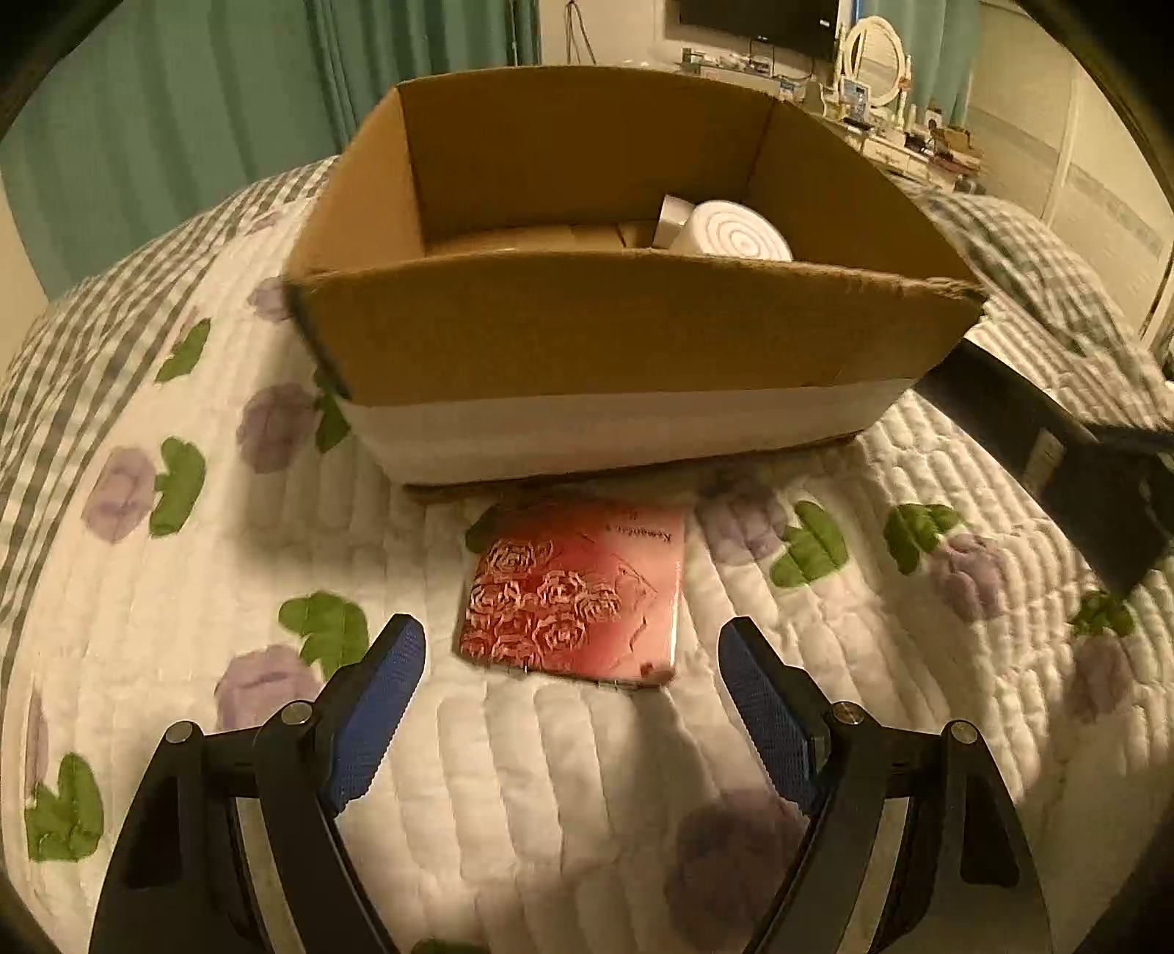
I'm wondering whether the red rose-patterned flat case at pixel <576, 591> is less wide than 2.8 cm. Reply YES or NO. NO
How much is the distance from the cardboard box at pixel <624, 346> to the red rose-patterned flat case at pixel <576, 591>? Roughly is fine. 8 cm
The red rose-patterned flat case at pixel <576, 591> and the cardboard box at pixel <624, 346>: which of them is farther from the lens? the red rose-patterned flat case
